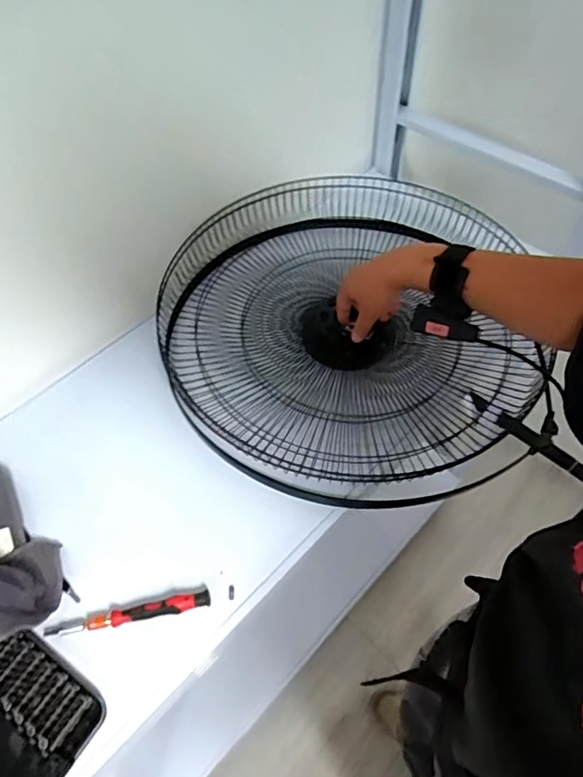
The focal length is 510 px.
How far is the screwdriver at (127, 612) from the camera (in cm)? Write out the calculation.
Opposite edges: (43, 636), (210, 595)
True span across the view ≈ 17.0 cm
Apparent span = √((210 − 43)² + (636 − 595)²) = 172 px
Distance from the camera = focal length × true span ÷ apparent span = 510 × 17.0 ÷ 172 = 50.4 cm
